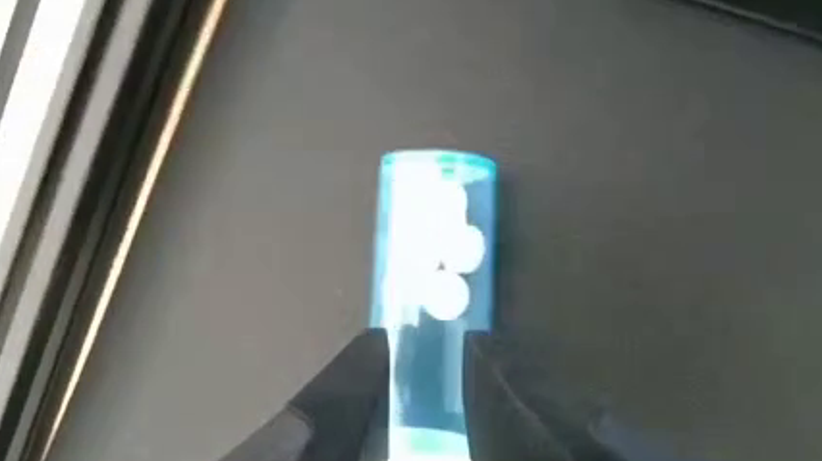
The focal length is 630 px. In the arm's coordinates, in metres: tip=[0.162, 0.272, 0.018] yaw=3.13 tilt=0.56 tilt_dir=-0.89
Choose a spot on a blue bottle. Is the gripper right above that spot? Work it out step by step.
Blue bottle: pixel (433, 271)
Spot straight below the gripper: (433, 363)
Gap right in the picture ≈ 0.000 m
Gap up in the picture ≈ 0.017 m
Picture right, in the arm's axes = (cos(yaw), sin(yaw)) = (cos(3.13), sin(3.13)) = (-1.000, 0.012)
Picture up, in the arm's axes = (-sin(yaw), cos(yaw)) = (-0.012, -1.000)
Move = gap right × picture right + gap up × picture up = 0.000 × (-1.000, 0.012) + 0.017 × (-0.012, -1.000) = (0.000, -0.017) m
New position = tip + move = (0.162, 0.272) + (0.000, -0.017) = (0.162, 0.255) m
Length of the move = √(0.000² + (-0.017)²) = 0.017 m
Lined up (within 0.02 m)? 0.017 < 0.02, so yes
